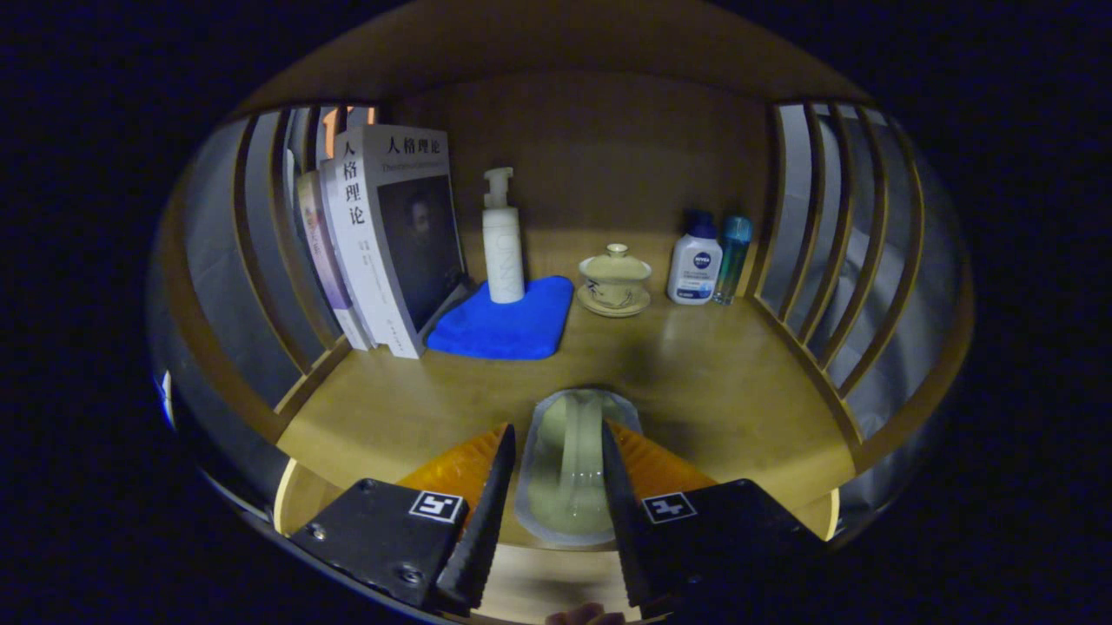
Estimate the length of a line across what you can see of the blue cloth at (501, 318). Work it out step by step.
True span ~ 13.2 cm
Opposite edges: (441, 318), (565, 318)
Span in pixels = 565 - 441 = 124 px
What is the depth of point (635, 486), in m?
0.08
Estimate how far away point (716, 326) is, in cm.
29.9
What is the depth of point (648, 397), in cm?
21.2
